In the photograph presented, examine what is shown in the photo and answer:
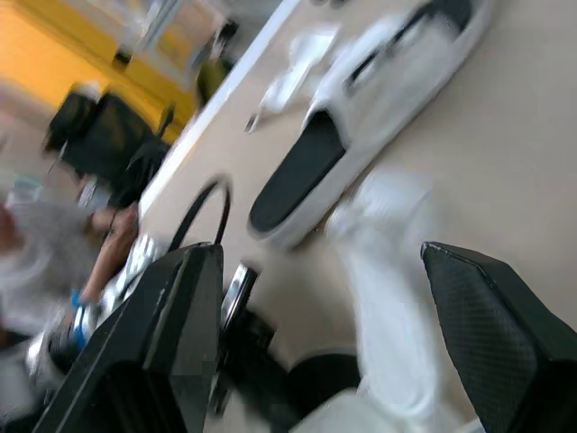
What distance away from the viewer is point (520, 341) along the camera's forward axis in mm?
61

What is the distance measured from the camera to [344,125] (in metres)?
0.249

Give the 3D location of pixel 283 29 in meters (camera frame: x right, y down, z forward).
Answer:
(-0.013, -0.350, 0.647)

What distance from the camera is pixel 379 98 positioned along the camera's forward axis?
244 mm

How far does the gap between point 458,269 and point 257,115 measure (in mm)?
462

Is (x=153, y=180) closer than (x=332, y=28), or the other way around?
(x=332, y=28)

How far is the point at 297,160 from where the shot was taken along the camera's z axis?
1.015 feet

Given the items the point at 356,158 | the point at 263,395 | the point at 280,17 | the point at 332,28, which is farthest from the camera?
the point at 280,17

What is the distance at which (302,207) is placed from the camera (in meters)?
0.274

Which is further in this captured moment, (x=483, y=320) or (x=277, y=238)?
(x=277, y=238)

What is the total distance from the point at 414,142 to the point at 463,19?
91mm

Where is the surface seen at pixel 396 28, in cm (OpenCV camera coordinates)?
(7.4, -13.2, 24.3)

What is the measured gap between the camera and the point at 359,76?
0.801ft

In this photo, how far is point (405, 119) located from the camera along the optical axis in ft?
0.841

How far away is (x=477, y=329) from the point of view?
0.243ft

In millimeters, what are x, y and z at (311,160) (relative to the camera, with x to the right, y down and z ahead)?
(17, -48, 290)

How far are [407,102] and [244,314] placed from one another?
18.3 cm

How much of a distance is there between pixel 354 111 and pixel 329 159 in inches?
1.61

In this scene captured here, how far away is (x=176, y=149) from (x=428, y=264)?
771mm

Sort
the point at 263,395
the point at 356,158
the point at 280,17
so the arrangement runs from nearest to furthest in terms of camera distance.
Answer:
the point at 263,395, the point at 356,158, the point at 280,17

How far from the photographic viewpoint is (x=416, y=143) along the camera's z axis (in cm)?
26.8

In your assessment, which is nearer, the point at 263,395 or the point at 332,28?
the point at 263,395

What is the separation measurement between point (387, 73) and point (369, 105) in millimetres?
25
